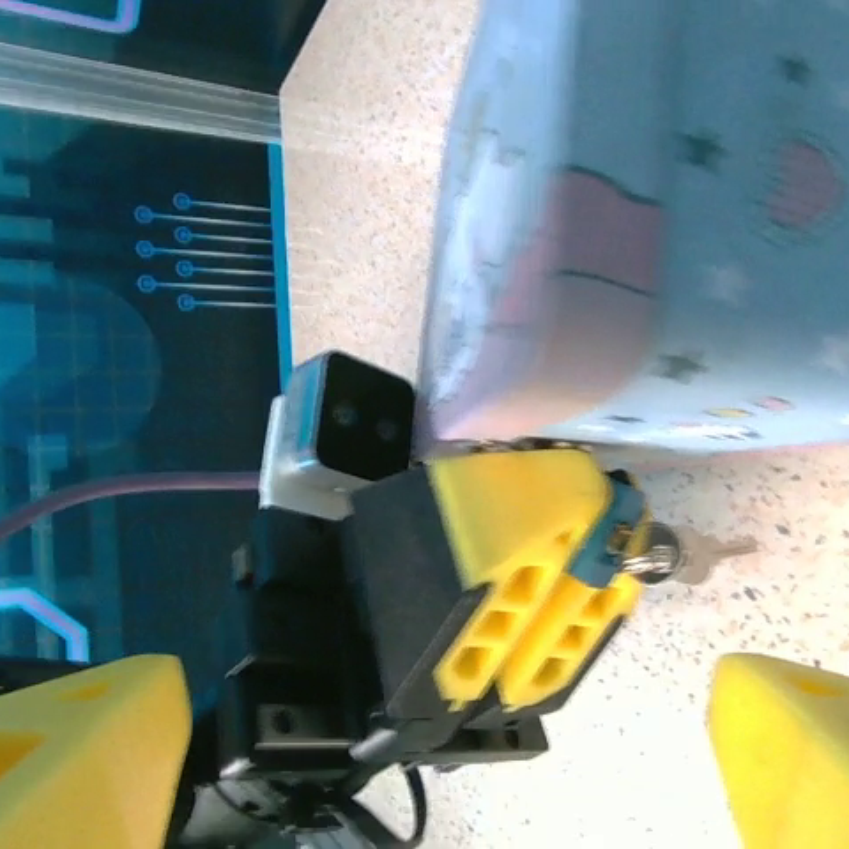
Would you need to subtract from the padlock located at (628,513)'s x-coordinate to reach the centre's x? Yes
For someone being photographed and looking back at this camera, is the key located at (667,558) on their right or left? Left
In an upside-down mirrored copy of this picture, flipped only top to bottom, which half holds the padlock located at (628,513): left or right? Right
